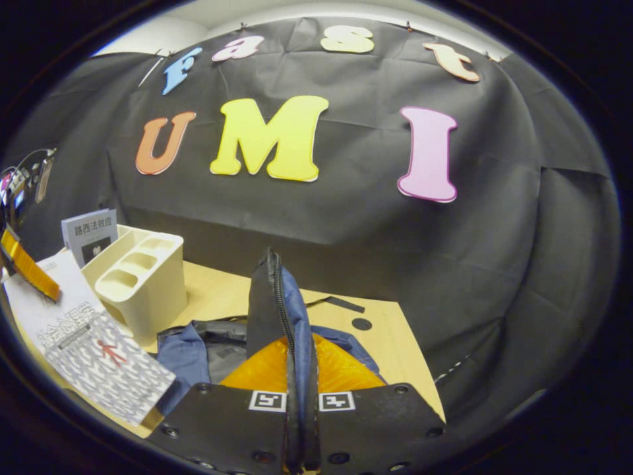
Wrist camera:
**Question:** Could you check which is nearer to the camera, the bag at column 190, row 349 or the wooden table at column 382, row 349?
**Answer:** the bag

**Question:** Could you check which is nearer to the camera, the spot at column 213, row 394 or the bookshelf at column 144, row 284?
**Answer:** the spot at column 213, row 394

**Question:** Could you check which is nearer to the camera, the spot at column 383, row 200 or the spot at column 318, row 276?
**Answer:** the spot at column 383, row 200

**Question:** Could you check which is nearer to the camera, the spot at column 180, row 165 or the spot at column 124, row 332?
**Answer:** the spot at column 124, row 332

